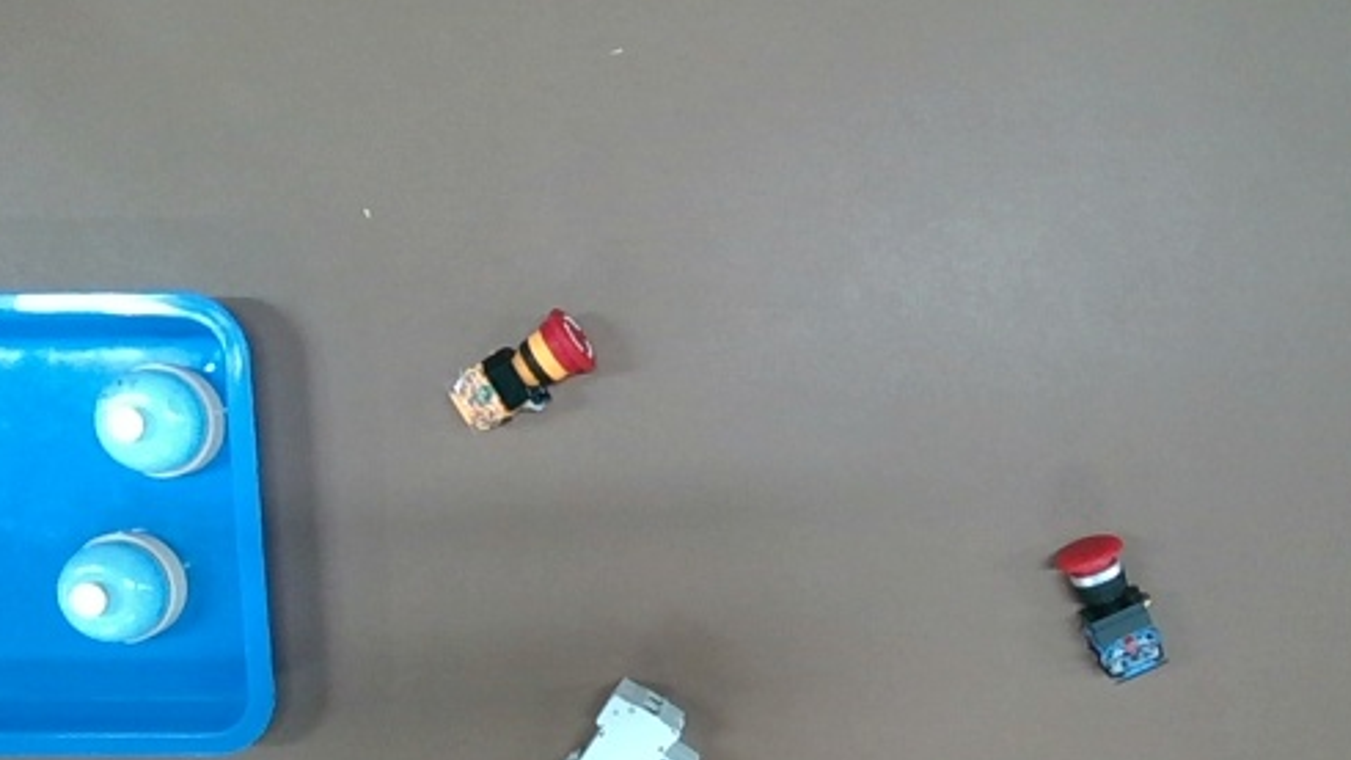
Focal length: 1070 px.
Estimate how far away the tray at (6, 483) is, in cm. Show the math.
True span ≈ 26.2 cm
Edge pixels: (83, 296), (83, 753)
Span in the image = 753 - 296 = 457 px
Distance = focal length * true span / span in the image = 1070 * 26.2 / 457 = 61.3 cm
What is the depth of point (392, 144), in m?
0.593
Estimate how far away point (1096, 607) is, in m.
0.600
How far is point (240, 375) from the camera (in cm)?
58.2
